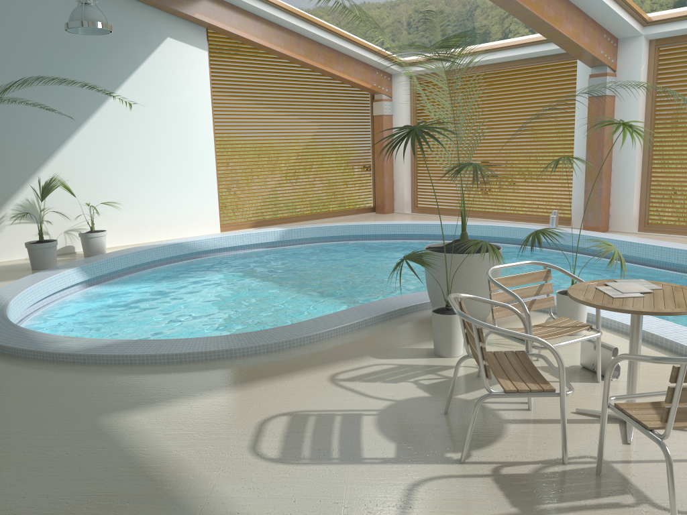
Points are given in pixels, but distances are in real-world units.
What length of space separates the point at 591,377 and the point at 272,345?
226cm

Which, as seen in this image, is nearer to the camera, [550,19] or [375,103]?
[550,19]

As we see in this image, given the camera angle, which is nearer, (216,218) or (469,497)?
(469,497)

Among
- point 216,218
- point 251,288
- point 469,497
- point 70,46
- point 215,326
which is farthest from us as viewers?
point 216,218

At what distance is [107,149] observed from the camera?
31.5 feet

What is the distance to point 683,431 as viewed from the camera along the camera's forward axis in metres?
3.13

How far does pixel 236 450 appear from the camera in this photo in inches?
122

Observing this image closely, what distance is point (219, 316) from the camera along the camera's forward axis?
6.52 meters

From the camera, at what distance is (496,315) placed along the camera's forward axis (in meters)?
3.78

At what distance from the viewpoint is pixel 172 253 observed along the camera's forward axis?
9624 mm

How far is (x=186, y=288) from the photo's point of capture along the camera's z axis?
26.1 ft

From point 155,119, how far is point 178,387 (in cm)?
723

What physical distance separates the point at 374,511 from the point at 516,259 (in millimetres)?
7131

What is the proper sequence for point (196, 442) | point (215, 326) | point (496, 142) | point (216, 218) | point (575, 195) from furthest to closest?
point (496, 142) > point (216, 218) > point (575, 195) > point (215, 326) > point (196, 442)

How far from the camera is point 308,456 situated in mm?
3004

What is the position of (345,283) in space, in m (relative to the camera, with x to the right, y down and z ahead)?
(0.02, 0.35, 7.89)

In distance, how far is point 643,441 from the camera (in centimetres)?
304

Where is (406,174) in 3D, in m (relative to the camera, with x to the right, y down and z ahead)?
(1.42, -1.87, 13.30)

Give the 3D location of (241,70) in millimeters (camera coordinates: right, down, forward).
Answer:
(-1988, -3631, 11562)

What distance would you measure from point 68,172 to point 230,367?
644 centimetres

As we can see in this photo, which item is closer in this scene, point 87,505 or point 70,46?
point 87,505

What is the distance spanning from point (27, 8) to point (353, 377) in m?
7.92

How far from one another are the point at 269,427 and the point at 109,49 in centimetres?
816
